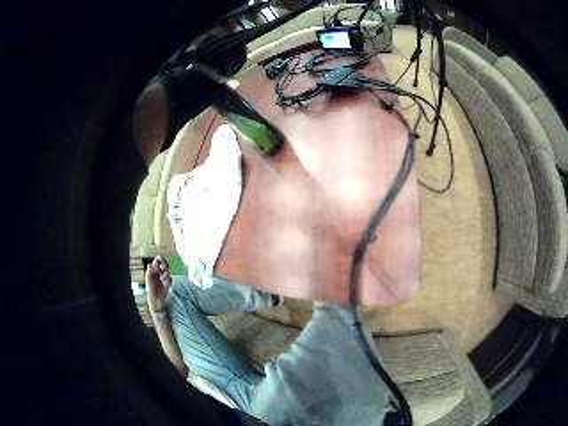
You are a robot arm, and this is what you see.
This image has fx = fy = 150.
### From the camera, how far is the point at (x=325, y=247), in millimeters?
approx. 195 millimeters

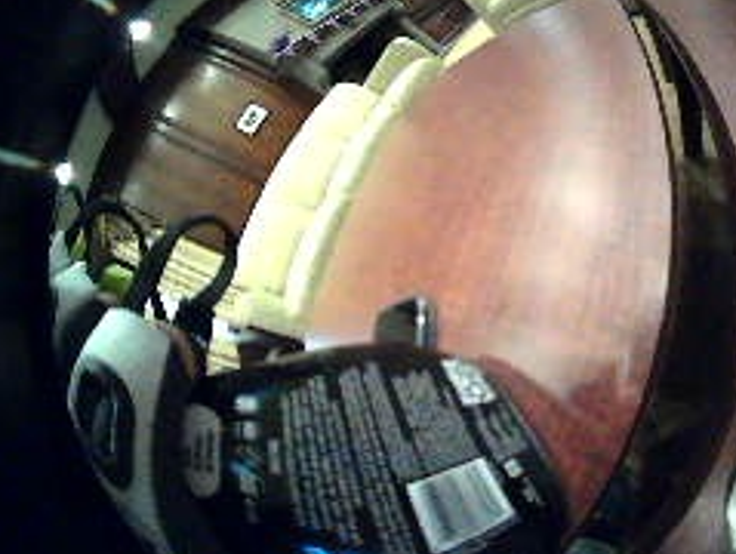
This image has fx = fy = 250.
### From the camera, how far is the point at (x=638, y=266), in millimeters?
approx. 61 millimeters

